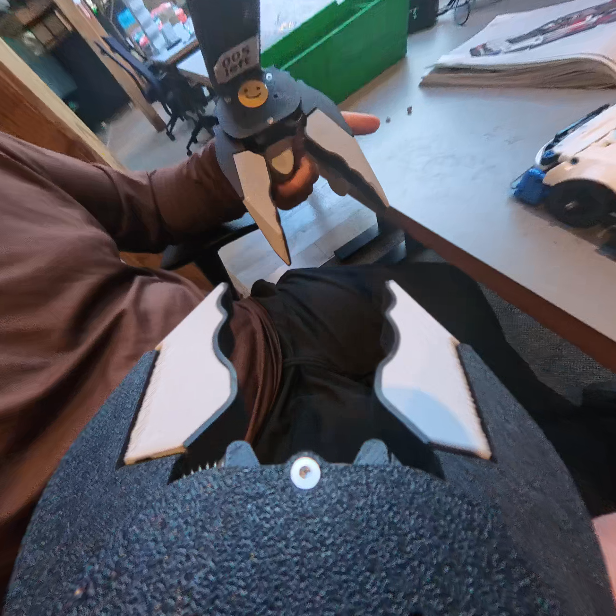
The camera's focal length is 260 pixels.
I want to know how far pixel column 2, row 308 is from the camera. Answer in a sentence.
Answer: The estimated depth of pixel column 2, row 308 from the camera is 20.9 cm.
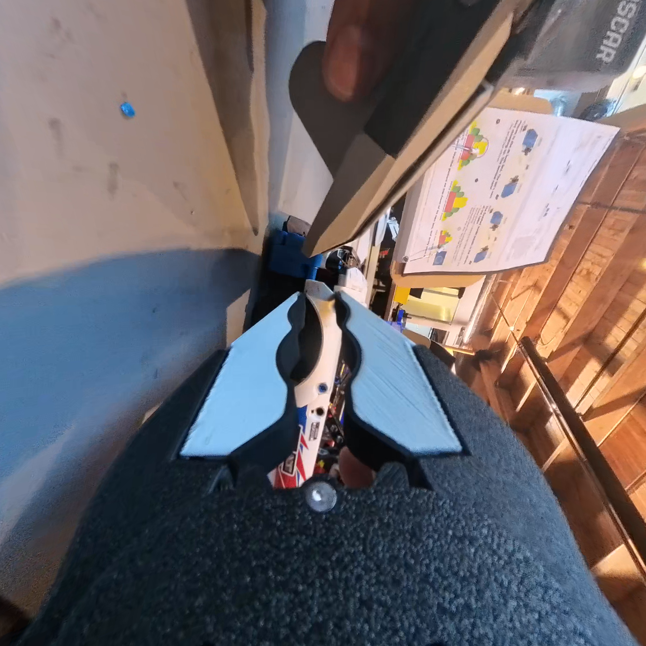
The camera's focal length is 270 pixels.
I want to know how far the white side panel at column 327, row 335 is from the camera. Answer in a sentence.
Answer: The estimated depth of the white side panel at column 327, row 335 from the camera is 15.3 cm.
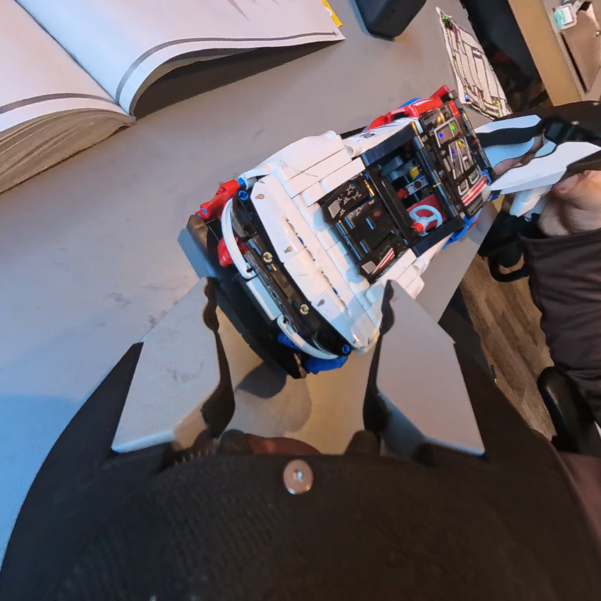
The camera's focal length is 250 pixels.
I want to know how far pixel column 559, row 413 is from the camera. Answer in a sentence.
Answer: The estimated depth of pixel column 559, row 413 from the camera is 37.6 cm.
